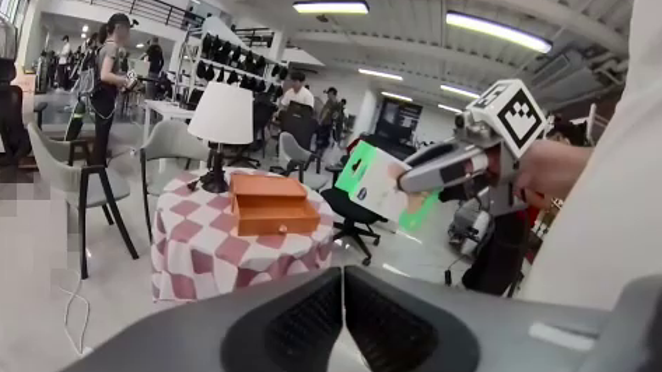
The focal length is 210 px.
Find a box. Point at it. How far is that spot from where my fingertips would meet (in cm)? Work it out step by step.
Where the fingertips would meet: pixel (348, 264), depth: about 11.0 cm
Box: pixel (268, 204), depth: about 66.3 cm
Ahead = object depth - fingertip depth = 66.3 - 11.0 = 55.3 cm
Right of the fingertips: about -22.3 cm
Down from the fingertips: about 6.8 cm
Total distance = sqrt(ahead^2 + right^2 + down^2) = sqrt(55.3^2 + (-22.3)^2 + 6.8^2) = 60.0 cm
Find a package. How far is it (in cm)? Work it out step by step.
Position in the image: (370, 175)
Edge pixels: (375, 212), (402, 161)
Size in the image = sqrt((402 - 375)^2 + (212 - 161)^2) = 58 px
Physical size: about 7.3 cm
Distance from the camera = focal length * physical size / size in the image = 210 * 7.3 / 58 = 26.4 cm
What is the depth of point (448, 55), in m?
3.37
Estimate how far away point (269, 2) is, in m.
3.02
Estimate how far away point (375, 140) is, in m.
1.97
